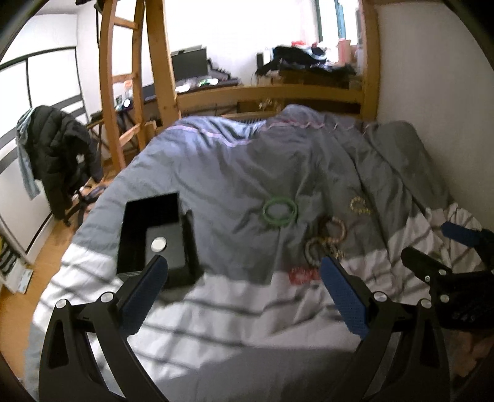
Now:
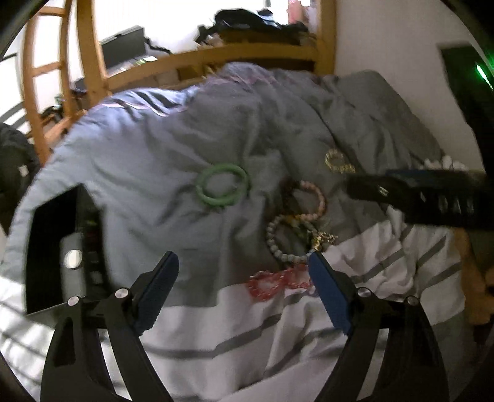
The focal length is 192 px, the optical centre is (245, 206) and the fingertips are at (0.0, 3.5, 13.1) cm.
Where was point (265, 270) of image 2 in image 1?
[301, 267]
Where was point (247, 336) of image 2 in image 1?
[284, 303]
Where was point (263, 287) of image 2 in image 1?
[298, 277]
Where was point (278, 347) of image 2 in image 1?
[301, 312]
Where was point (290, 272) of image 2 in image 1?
[315, 271]
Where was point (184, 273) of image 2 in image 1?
[250, 263]
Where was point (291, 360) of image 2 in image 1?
[307, 321]
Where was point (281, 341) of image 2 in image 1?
[303, 308]
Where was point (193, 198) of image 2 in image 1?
[258, 217]
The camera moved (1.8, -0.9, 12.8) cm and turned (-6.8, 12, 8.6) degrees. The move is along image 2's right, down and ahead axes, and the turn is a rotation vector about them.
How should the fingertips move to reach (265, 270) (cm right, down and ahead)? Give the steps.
Match in image 1: (301, 267)
Lens distortion: too large to triangulate
Depth ≈ 18.4 cm
Right of the camera ≈ 2.1 cm
Down from the camera ≈ 6.4 cm
From the fingertips = (right, down, depth) - fingertips = (2.1, 6.4, 18.4) - (0.0, 3.5, 13.1) = (2.1, 2.9, 5.3) cm
Between the fingers? no
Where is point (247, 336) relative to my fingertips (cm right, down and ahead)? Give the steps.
Match in image 1: (284, 303)
Lens distortion: too large to triangulate
Depth ≈ 13.4 cm
Right of the camera ≈ 0.1 cm
Down from the camera ≈ 11.0 cm
From the fingertips = (right, down, depth) - fingertips = (0.1, 11.0, 13.4) - (0.0, 3.5, 13.1) = (0.1, 7.5, 0.3) cm
Between the fingers? no
